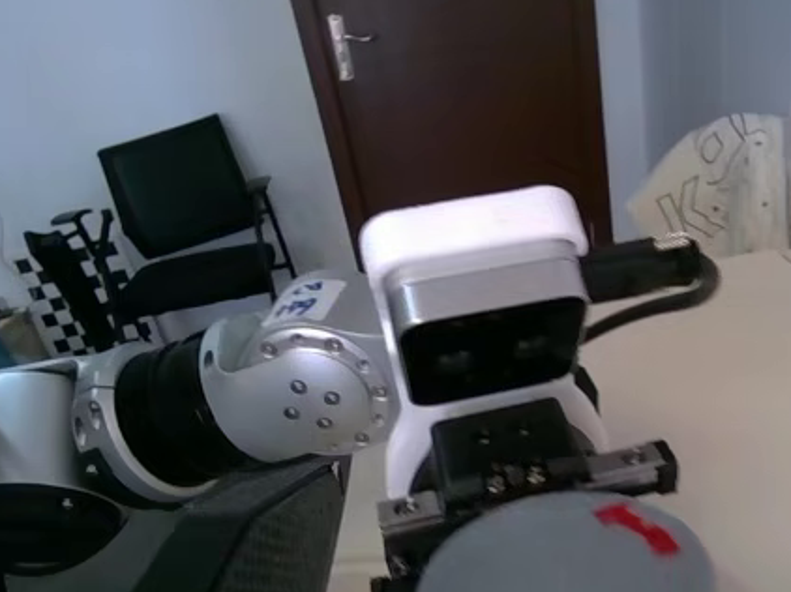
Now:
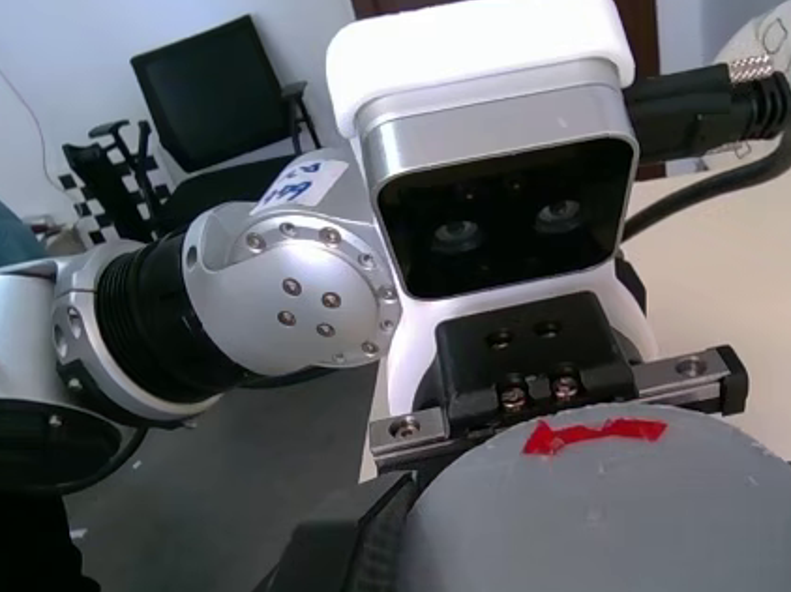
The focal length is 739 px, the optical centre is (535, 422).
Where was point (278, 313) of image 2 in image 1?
[284, 409]
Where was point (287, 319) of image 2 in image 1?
[292, 414]
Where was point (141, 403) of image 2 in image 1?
[149, 487]
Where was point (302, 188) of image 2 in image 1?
[309, 304]
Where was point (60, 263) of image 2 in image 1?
[81, 362]
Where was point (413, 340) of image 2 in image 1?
[410, 436]
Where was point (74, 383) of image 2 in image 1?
[90, 469]
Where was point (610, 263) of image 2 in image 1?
[569, 375]
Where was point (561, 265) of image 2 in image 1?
[530, 378]
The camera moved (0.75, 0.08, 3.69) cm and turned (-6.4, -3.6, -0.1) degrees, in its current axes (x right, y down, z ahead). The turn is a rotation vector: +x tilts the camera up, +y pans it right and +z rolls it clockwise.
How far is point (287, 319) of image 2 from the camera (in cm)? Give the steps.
Match in image 1: (292, 414)
Lens distortion: small
Corrected for the turn = (292, 414) rotated by (6.4, 3.6, 0.1) degrees = (341, 332)
Disparity in x = 341 - 287 = 54 px
Pixels from centre = 341 - 535 = -194 px
Depth = (focal length * move right - pixels from centre * move ahead) / disparity = (739 * 0.75 - (-194) * 3.69) / 54 = (554.25 - (-715.86)) / 54 = 1270.11 / 54 = 23.5 cm
